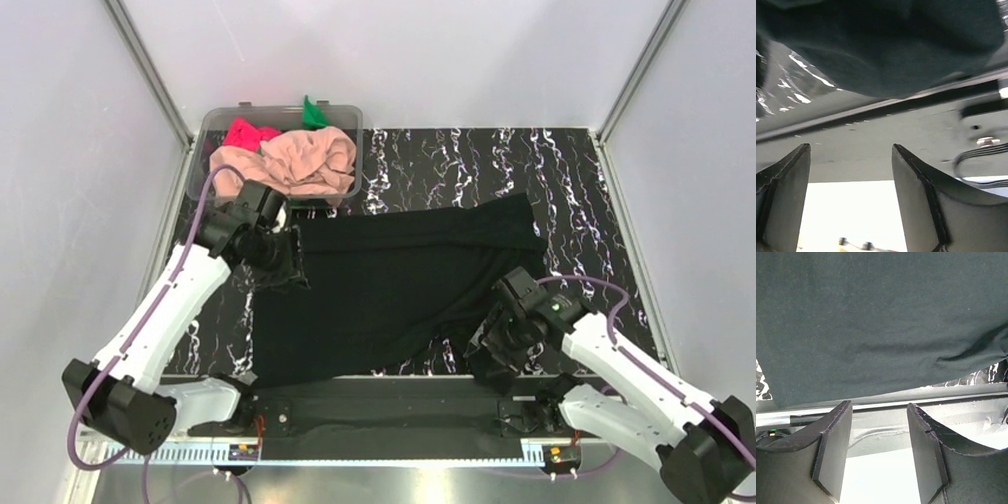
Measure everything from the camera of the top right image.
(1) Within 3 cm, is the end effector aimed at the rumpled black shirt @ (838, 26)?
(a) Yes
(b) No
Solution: b
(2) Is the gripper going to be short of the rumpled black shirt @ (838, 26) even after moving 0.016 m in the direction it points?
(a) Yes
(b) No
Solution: a
